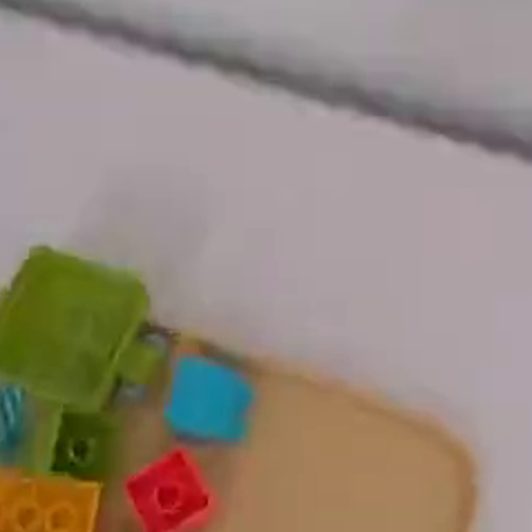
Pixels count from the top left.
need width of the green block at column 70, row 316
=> ~6.7 centimeters.
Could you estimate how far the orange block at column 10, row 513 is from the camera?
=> ~39.8 centimeters.
